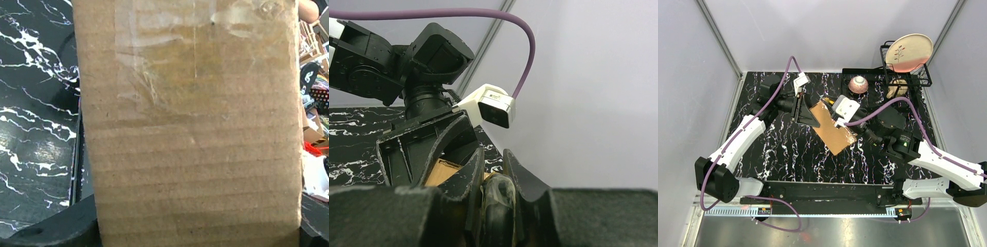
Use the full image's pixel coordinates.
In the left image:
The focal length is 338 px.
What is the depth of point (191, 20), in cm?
7.8
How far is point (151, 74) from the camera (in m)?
0.079
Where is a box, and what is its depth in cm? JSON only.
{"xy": [192, 135], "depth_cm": 8.3}
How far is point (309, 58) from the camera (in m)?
3.555
